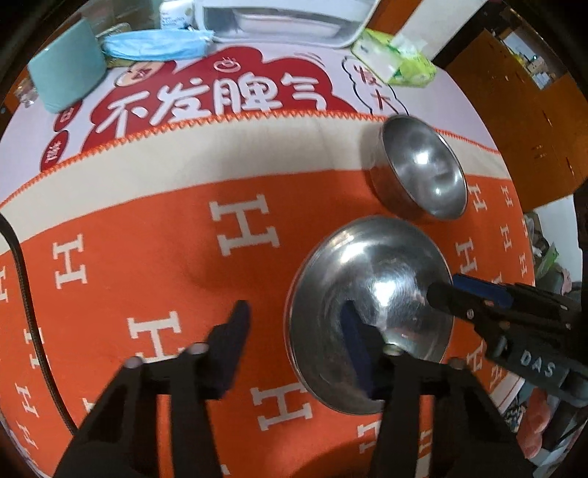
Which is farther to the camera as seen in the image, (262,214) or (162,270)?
(262,214)

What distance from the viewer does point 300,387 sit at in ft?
0.517

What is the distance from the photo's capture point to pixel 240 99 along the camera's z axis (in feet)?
0.647

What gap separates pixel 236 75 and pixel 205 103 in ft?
0.202

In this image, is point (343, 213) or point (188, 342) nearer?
point (188, 342)

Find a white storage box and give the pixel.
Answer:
(279, 22)

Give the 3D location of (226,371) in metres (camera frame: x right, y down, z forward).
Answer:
(-0.024, 0.045, 0.073)

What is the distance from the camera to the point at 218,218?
0.169 metres

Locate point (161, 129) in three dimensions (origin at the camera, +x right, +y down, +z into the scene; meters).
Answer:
(-0.127, -0.116, 0.170)

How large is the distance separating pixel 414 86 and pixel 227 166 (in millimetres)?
369

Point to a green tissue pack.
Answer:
(400, 59)

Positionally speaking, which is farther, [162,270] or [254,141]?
[254,141]

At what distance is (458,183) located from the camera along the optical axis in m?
0.177

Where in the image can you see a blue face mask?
[158, 44]

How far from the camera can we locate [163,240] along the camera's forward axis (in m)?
0.155

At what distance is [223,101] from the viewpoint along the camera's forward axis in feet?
0.631

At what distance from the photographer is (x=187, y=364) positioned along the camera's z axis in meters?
0.066

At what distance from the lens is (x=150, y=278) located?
0.484 ft

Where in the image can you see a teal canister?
(66, 70)

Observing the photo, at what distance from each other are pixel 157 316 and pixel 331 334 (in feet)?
0.415

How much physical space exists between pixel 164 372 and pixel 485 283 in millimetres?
206
